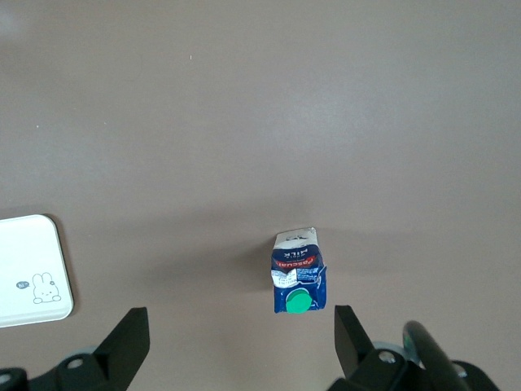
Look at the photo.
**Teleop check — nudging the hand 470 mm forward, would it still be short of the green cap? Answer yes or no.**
no

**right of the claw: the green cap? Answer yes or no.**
yes

